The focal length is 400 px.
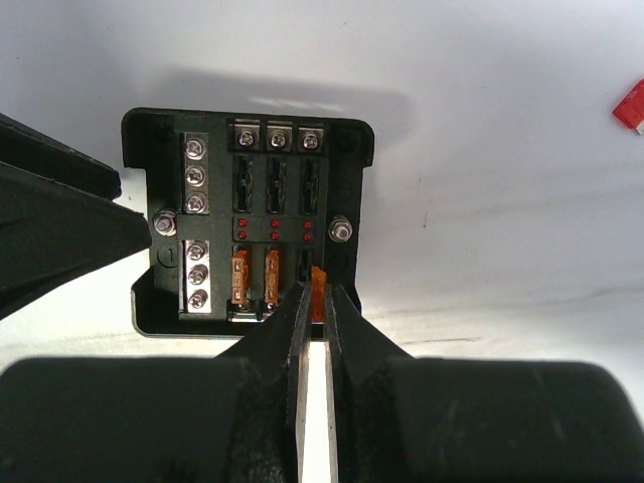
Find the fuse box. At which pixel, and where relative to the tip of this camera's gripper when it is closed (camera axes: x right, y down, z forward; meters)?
[252,151], offset (-0.021, -0.052, -0.004)

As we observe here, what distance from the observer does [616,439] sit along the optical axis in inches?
1.18

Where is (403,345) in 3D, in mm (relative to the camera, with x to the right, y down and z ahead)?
(39, 51, 197)

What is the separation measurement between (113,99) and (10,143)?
0.047 metres

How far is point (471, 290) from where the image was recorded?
192 millimetres

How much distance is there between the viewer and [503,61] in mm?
167

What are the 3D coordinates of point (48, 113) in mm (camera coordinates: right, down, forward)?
(-114, -54, 162)

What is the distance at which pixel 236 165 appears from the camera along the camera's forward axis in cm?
14.5

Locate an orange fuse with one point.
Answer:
(320,279)

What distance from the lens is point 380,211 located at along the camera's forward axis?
0.180 m

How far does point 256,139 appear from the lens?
144 mm

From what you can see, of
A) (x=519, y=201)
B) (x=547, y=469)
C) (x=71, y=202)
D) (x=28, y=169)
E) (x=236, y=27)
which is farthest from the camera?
(x=519, y=201)

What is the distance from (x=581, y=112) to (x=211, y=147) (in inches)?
6.32

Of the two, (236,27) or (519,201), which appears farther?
(519,201)

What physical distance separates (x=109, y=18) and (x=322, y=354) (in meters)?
0.172

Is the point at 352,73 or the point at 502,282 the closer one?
the point at 352,73

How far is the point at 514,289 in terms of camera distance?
19.3cm

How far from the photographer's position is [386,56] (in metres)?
0.164

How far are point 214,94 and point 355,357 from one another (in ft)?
0.429
